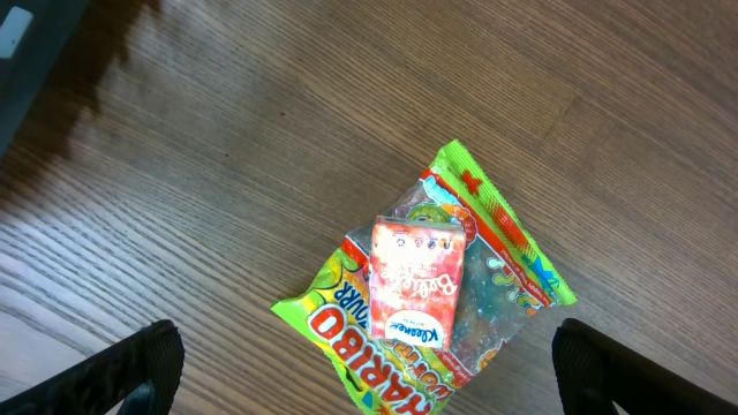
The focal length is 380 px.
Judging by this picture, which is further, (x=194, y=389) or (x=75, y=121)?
(x=194, y=389)

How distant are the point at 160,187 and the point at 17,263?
0.109 meters

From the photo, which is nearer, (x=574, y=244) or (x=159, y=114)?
(x=159, y=114)

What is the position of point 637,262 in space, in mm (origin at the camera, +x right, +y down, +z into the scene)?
(200, 41, 278)

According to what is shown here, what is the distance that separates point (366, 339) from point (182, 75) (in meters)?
0.206

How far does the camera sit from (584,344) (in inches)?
3.26

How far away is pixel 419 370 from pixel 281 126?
184 millimetres

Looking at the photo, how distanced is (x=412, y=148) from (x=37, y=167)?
0.800ft

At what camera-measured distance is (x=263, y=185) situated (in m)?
0.250

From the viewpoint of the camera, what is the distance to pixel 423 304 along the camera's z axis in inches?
8.36

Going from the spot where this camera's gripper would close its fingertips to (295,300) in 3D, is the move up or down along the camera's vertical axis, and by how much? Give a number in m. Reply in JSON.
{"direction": "down", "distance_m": 0.025}

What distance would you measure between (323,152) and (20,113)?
0.191 metres

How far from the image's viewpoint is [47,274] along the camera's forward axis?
250 mm

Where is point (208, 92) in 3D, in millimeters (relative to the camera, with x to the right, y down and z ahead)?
(-104, -74, 239)

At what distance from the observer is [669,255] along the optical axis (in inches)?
11.00

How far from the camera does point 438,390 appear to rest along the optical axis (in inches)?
9.84

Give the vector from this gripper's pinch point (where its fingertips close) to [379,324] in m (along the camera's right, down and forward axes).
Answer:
(0.006, 0.036, 0.128)

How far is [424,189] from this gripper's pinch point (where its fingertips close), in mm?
150

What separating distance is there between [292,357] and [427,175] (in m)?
0.162

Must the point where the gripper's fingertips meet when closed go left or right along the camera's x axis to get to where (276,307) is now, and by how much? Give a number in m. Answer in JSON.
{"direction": "left", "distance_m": 0.061}

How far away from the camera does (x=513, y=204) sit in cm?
26.5

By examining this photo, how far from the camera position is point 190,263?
10.04 inches

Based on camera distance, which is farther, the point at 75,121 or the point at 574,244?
the point at 574,244

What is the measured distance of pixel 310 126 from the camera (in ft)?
0.810

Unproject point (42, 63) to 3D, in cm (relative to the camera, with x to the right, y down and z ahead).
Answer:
(-20.4, -8.9, 23.0)
